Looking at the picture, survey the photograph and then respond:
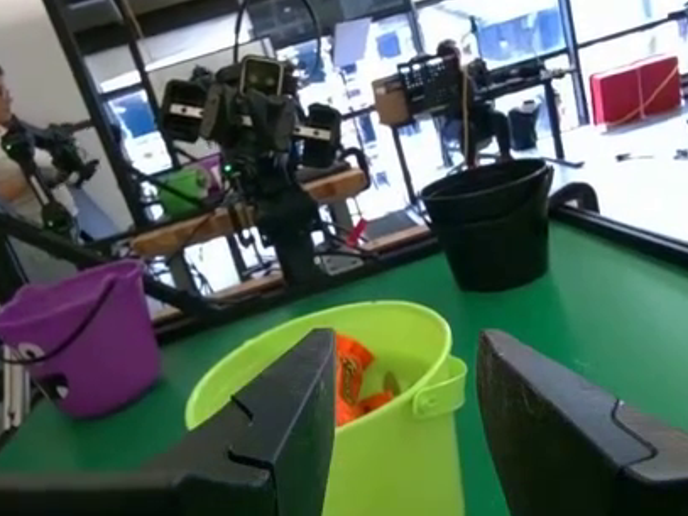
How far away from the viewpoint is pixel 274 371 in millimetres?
85

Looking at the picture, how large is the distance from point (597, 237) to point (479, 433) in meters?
0.389

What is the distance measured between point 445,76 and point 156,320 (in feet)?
8.811

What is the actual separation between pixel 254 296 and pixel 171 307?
122mm

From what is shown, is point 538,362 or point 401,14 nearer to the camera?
point 538,362

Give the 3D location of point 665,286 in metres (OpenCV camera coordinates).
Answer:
(0.296, 0.026, 0.491)

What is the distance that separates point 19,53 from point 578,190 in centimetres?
205.9

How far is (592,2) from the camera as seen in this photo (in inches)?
153.75

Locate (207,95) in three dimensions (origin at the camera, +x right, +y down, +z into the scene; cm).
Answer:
(-14.4, -17.2, 59.1)

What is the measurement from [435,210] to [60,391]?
440 millimetres

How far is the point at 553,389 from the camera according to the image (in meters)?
0.077

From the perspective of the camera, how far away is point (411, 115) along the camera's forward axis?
124.02 inches

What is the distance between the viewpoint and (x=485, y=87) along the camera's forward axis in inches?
126.23

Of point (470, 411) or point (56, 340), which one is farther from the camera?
point (56, 340)

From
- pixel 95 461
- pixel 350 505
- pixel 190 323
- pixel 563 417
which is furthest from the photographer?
pixel 190 323

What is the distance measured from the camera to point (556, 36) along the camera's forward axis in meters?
3.992

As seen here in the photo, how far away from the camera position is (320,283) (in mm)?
788

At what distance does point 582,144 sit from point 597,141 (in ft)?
0.384

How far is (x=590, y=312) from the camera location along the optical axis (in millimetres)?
486

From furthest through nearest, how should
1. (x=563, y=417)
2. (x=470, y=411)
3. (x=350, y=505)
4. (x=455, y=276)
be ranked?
(x=455, y=276) > (x=470, y=411) > (x=350, y=505) > (x=563, y=417)

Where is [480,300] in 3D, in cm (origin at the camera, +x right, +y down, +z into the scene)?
(15.0, 4.6, 59.4)

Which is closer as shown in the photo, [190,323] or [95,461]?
[95,461]

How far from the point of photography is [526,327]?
1.644 ft
